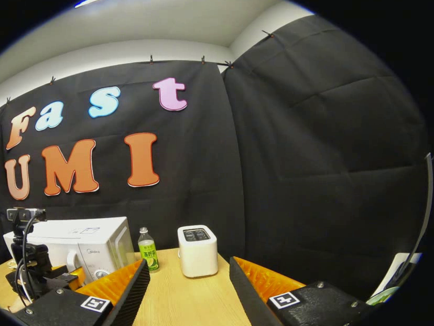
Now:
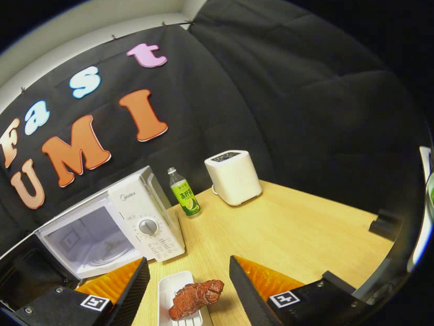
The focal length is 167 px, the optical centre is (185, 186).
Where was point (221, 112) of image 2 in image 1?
[215, 178]
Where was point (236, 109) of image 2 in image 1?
[230, 179]
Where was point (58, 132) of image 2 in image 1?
[61, 143]
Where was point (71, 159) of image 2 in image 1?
[62, 175]
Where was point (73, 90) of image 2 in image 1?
[91, 106]
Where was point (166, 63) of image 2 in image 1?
[185, 109]
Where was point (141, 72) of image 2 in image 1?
[157, 113]
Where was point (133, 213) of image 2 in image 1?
[94, 264]
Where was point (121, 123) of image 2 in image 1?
[118, 160]
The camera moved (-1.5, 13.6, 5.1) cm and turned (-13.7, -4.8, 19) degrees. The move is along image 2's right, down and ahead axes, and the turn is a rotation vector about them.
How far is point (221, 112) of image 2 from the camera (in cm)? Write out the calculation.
In image 1: (215, 178)
Lens distortion: too large to triangulate
Depth by eye ≈ 84.8 cm
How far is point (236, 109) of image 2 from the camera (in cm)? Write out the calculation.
In image 1: (230, 179)
Lens distortion: too large to triangulate
Depth by eye ≈ 85.2 cm
